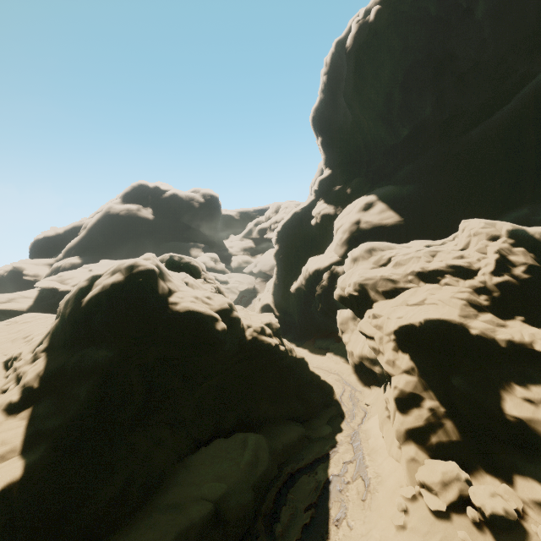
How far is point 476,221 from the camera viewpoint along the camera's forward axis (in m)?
16.2

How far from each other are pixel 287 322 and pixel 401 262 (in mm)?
25929

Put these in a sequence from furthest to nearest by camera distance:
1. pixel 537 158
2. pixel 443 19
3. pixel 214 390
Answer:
pixel 443 19, pixel 537 158, pixel 214 390

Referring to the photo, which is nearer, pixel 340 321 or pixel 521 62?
pixel 340 321

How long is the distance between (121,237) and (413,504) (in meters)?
85.5

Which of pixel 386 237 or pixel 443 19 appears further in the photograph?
pixel 443 19

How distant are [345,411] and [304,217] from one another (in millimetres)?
30341

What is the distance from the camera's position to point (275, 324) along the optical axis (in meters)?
17.8

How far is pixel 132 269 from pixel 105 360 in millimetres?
3599

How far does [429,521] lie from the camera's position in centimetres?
941

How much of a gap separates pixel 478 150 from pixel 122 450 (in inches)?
1483

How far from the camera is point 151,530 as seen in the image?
910 centimetres

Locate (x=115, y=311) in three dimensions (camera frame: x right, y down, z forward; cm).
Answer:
(-606, 160, 1057)

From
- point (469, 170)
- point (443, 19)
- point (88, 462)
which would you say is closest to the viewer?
point (88, 462)

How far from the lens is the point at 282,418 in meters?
16.3

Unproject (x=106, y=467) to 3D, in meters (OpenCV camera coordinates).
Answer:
(-5.86, 7.04, 9.65)

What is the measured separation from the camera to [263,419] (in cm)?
1594

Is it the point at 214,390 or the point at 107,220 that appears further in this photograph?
the point at 107,220

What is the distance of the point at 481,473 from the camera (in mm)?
10242

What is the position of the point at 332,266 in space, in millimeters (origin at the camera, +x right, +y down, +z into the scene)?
(7149, -438, 31125)

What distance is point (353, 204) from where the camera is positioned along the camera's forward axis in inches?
1308

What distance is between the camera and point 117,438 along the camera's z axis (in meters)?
10.4

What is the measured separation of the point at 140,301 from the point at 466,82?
4020 centimetres
